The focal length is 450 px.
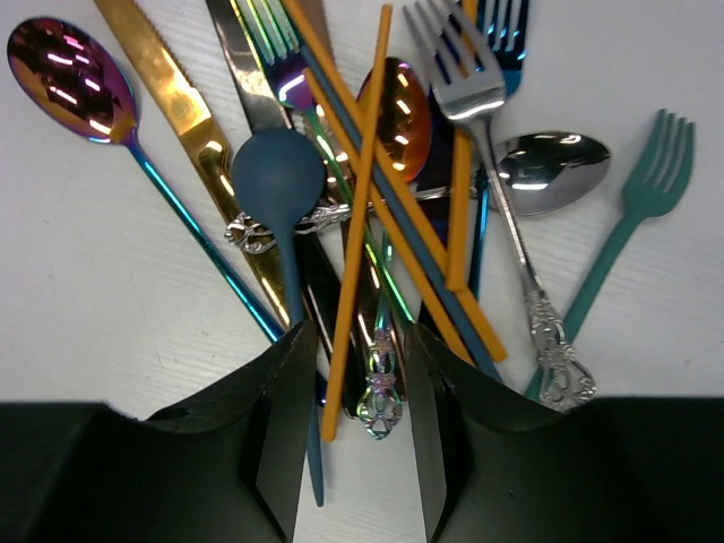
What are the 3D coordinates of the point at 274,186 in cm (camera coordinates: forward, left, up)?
(18.8, 3.5, 3.5)

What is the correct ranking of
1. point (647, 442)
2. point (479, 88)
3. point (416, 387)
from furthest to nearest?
point (479, 88) → point (416, 387) → point (647, 442)

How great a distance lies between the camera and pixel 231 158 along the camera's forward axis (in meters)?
0.202

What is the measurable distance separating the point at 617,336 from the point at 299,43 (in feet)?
0.624

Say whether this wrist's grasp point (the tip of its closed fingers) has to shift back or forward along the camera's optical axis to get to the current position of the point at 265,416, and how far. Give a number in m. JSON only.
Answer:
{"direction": "back", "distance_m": 0.071}

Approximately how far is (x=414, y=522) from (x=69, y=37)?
0.263 m

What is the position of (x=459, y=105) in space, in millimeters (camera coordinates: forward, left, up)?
(174, -40, 64)

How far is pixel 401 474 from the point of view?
8.41 inches

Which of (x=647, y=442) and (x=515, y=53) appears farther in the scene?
(x=515, y=53)

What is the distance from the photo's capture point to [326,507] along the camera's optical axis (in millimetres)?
217

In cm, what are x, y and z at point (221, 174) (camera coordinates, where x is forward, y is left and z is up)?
(19.9, 6.1, 4.2)

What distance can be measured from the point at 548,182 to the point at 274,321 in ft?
0.438

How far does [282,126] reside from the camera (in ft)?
0.642

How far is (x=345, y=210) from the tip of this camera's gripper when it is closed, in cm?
6.5

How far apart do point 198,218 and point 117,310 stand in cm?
6.0

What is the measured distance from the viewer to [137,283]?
8.28 inches

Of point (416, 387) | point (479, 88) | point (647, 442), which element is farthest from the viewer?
point (479, 88)

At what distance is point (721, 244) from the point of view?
196mm

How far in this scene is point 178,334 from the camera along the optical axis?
21.2 cm

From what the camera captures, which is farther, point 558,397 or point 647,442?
point 558,397

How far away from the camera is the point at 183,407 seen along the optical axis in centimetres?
7.7

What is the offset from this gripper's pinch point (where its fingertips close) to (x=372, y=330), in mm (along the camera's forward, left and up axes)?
(52, -7, -7)

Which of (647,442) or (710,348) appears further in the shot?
(710,348)

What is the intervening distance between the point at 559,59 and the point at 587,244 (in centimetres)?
8.2

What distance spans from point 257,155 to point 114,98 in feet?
0.217

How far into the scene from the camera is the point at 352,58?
19.5cm

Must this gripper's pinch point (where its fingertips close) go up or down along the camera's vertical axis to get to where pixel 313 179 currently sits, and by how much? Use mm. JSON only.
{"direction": "up", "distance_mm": 59}
